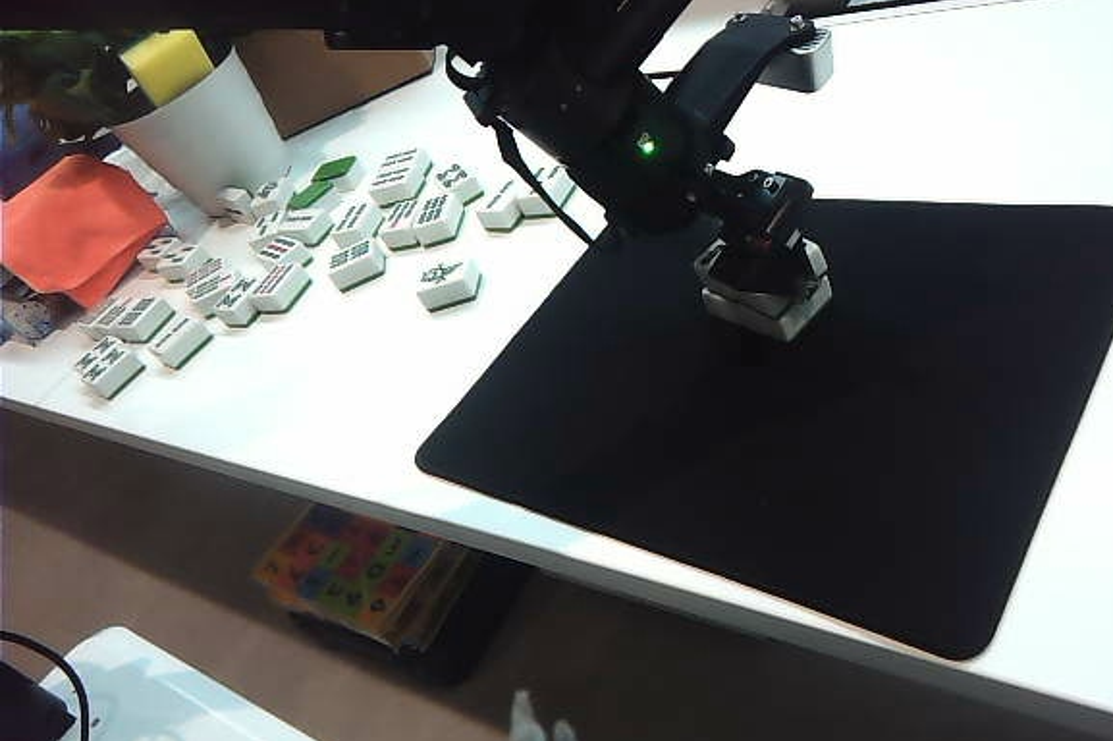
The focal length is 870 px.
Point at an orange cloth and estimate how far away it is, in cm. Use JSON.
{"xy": [74, 230], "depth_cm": 92.8}
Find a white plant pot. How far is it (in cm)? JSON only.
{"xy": [213, 141], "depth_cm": 93.3}
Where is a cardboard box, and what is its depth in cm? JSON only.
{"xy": [305, 80], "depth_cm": 105.8}
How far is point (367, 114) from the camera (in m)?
1.06
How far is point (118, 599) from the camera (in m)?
1.79
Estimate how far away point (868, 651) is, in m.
0.38
